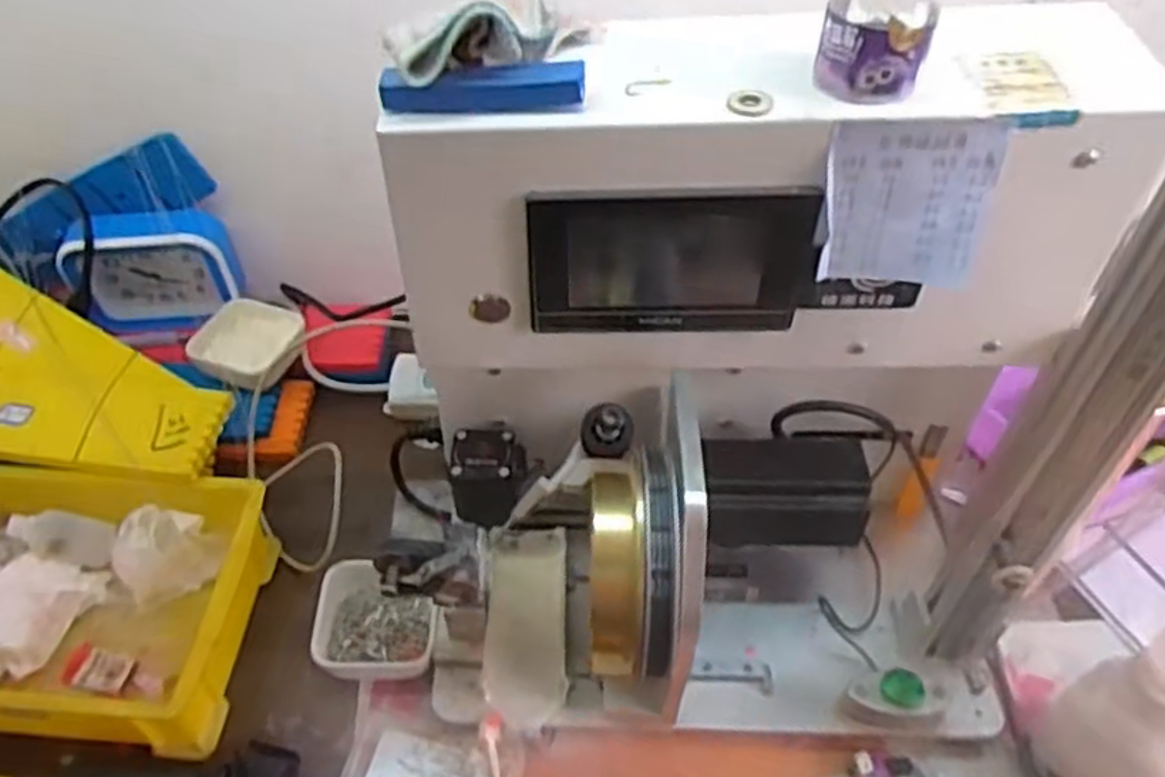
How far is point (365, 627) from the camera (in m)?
0.59
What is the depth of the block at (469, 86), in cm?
39.5
